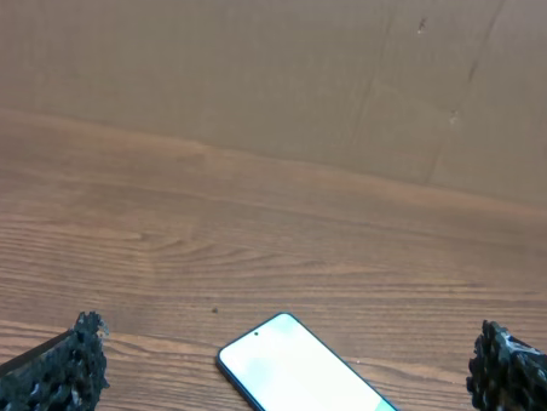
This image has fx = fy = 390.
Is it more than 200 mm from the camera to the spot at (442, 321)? Yes
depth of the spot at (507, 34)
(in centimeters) ~53.9 cm
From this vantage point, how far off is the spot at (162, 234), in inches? ~15.8 in
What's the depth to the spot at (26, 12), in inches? ~20.8 in
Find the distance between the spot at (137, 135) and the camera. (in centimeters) ~59.7 cm
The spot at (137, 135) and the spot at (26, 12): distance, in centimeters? ~20.3 cm
